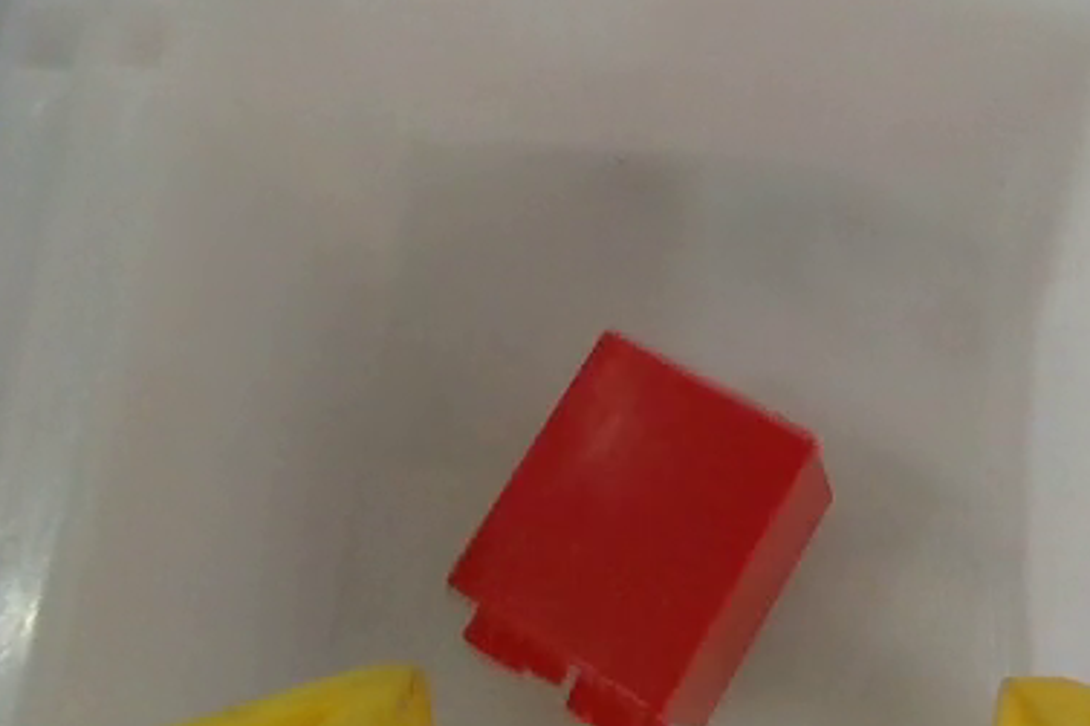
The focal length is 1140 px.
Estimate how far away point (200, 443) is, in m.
0.121
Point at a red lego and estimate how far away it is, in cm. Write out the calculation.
Location: (628, 565)
Endpoints: (560, 680), (725, 391)
Apparent span = √((725 - 560)² + (680 - 391)²) = 333 px
Actual span ≈ 4.0 cm
Depth = focal length × actual span / apparent span = 1140 × 4.0 / 333 = 13.7 cm
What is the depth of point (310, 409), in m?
0.156
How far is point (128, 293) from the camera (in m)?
0.104
